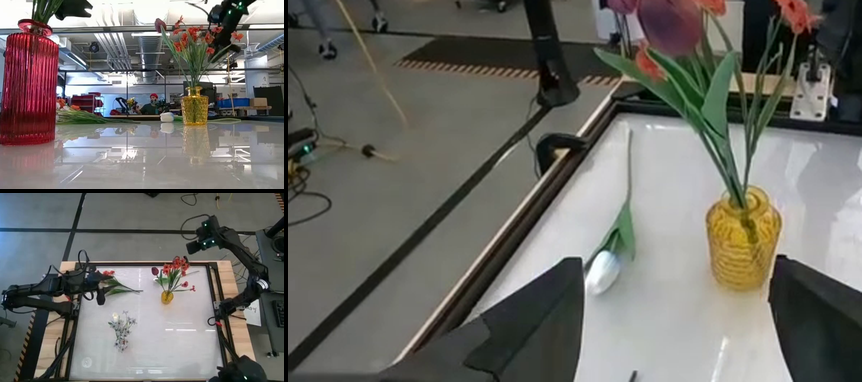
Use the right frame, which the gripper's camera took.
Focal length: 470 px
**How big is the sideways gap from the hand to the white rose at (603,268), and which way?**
Left: 4.7 cm

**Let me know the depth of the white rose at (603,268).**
49.3 cm

